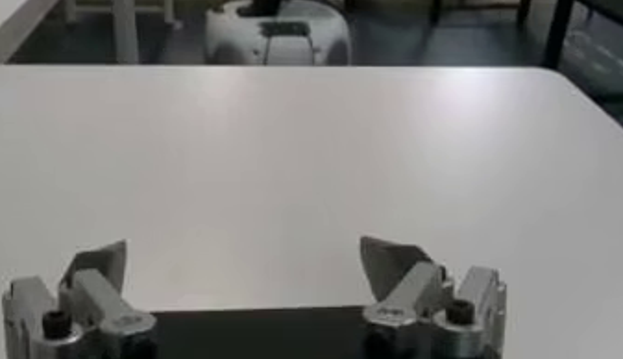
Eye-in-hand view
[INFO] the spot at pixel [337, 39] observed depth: 232.2cm
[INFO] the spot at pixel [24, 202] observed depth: 39.1cm
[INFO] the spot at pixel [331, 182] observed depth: 43.3cm
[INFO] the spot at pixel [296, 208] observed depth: 40.4cm
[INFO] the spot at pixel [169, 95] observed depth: 53.9cm
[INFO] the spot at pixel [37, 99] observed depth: 51.8cm
